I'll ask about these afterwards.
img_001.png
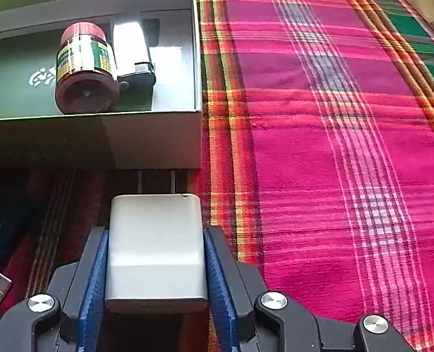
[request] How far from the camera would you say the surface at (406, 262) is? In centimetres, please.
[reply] around 12.7cm
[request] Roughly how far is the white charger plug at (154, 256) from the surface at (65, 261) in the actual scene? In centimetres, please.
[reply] around 4.2cm
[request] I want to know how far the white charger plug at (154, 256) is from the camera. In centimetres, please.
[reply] around 10.9cm
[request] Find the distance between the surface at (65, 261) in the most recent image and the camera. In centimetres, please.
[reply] around 12.3cm
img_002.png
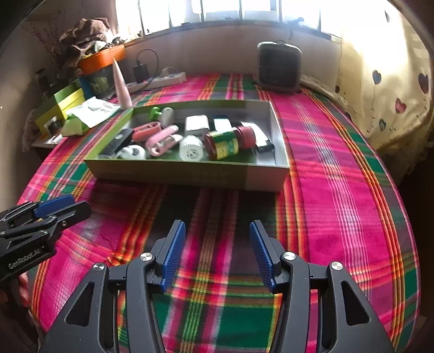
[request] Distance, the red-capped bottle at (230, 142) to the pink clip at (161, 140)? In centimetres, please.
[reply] around 8.7cm
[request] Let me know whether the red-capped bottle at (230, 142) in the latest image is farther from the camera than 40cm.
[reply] no
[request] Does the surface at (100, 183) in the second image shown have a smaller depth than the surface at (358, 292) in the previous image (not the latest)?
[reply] no
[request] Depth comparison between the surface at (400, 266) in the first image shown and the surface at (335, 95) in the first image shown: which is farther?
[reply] the surface at (335, 95) in the first image shown
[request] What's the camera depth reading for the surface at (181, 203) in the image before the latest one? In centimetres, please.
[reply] around 12.2cm
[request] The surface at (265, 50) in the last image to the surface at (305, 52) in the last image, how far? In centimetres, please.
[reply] around 24.0cm
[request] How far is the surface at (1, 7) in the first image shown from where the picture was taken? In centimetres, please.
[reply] around 20.5cm
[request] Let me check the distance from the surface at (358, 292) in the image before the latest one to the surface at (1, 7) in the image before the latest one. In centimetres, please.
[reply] around 29.4cm
